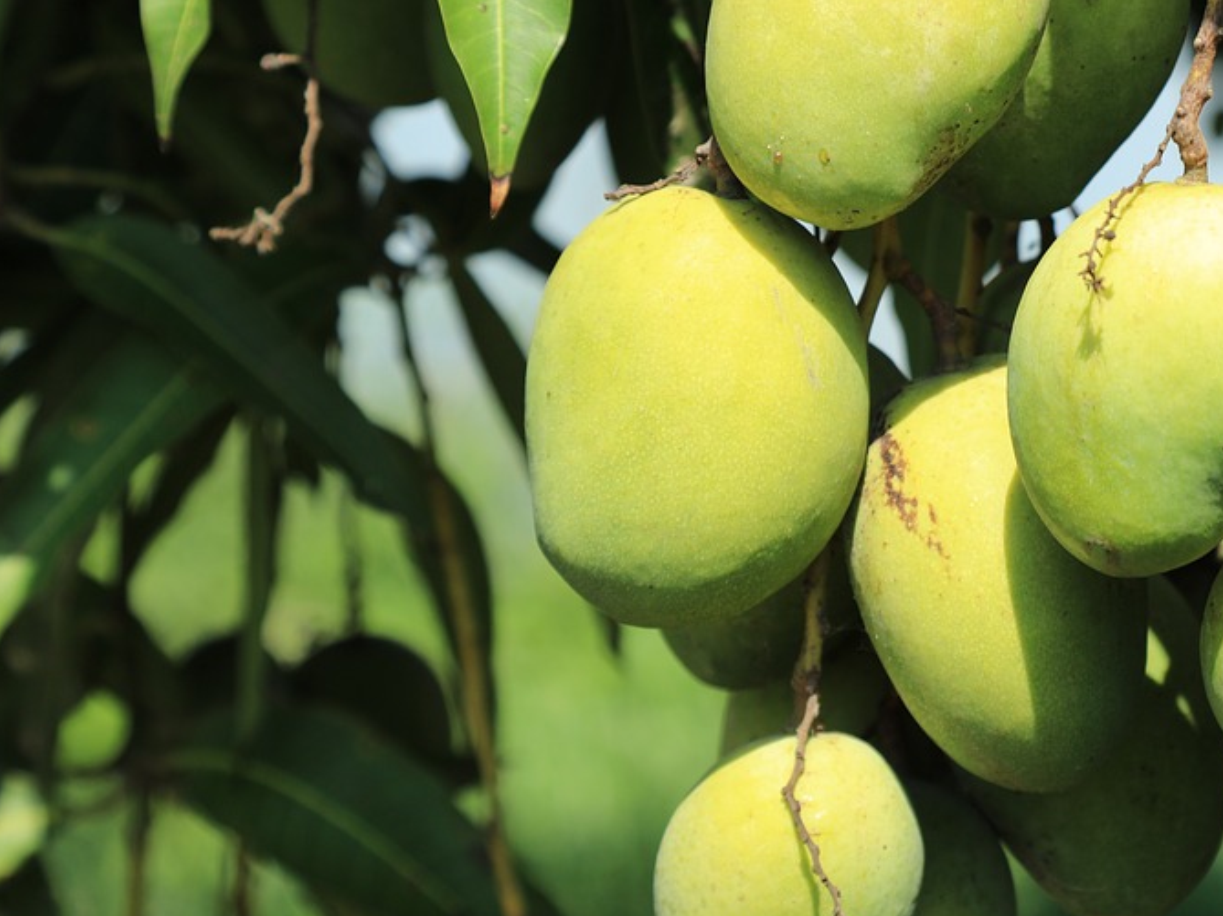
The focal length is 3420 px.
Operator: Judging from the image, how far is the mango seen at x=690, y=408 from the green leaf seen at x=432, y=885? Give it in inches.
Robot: Approximately 13.0 in
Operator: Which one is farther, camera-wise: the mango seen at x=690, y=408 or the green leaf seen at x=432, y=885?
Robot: The green leaf
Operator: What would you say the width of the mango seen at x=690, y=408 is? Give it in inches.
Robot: Approximately 3.0 in
